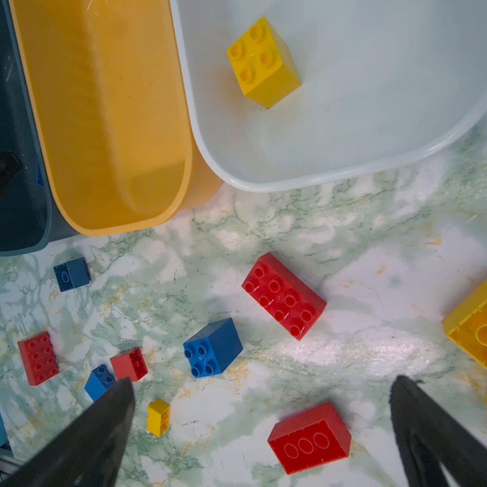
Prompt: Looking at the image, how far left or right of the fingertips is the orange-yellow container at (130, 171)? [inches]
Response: For the orange-yellow container at (130, 171): 5.3 inches to the left.

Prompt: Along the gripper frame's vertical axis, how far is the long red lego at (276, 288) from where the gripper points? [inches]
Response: The up/down move of the end effector in its own frame that lines it up with the long red lego at (276, 288) is 1.7 inches down.

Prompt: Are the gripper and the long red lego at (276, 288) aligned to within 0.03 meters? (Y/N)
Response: N

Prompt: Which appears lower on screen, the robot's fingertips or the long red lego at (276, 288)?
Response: In the photo, the robot's fingertips appear lower than the long red lego at (276, 288).

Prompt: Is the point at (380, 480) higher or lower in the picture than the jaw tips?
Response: The point at (380, 480) is lower in the picture.

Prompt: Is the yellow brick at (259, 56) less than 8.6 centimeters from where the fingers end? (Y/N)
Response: N

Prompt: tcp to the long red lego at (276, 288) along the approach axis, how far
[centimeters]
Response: I'd say 11.4 centimeters.

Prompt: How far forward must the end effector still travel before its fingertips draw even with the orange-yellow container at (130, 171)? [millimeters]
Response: Estimated 226 millimeters.

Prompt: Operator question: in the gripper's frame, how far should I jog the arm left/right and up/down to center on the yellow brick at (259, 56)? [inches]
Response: The in-plane displacement from the gripper axis to the yellow brick at (259, 56) amounts to 0.1 inches to the right and 4.2 inches up.

